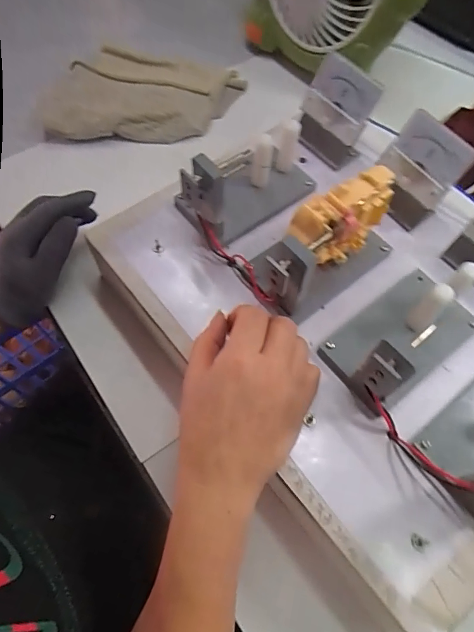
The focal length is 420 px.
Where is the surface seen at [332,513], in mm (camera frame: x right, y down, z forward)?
(63, 131, 281)

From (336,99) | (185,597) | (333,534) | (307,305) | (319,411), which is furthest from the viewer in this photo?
(336,99)

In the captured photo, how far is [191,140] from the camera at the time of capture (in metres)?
0.519

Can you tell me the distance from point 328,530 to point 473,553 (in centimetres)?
9.4

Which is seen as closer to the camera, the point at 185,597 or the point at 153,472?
the point at 185,597

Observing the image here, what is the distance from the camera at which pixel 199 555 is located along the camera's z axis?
258mm

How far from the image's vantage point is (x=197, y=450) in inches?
10.36

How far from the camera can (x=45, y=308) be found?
1.367ft

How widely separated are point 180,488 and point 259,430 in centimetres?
6.1

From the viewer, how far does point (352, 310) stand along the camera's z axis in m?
0.351

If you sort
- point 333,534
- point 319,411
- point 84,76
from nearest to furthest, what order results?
1. point 333,534
2. point 319,411
3. point 84,76

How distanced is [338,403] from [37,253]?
290 millimetres

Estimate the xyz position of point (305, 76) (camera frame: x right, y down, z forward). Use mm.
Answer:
(94, -328, 580)

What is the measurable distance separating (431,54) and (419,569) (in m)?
0.696

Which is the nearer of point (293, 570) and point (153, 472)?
point (293, 570)

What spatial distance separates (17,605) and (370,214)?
12.96 inches

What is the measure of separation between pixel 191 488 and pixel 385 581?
13.5cm

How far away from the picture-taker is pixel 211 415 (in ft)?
0.873

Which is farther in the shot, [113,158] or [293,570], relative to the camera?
[113,158]

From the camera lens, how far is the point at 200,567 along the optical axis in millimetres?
256

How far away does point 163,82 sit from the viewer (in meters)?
0.548

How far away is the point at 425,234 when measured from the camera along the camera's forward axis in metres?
0.398

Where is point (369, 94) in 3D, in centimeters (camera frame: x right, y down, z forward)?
(11.6, -19.5, 37.1)
